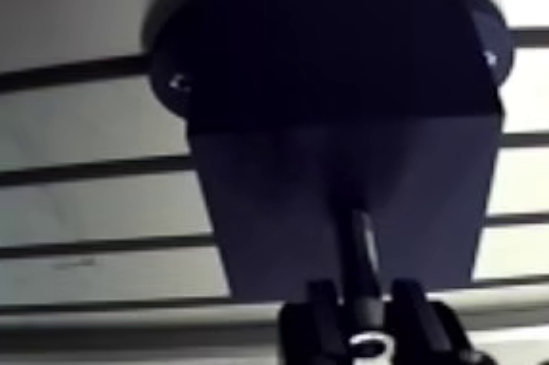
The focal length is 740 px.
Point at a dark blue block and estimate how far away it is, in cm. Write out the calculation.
Location: (335, 83)
Edges: (188, 136), (502, 109)
Span in pixels = sqrt((502 - 188)^2 + (136 - 109)^2) = 315 px
Physical span ≈ 7.3 cm
Distance from the camera = focal length * physical span / span in pixels = 740 * 7.3 / 315 = 17.1 cm
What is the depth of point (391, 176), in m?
0.177
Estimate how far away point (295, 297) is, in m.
0.218
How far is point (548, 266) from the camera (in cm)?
33.0
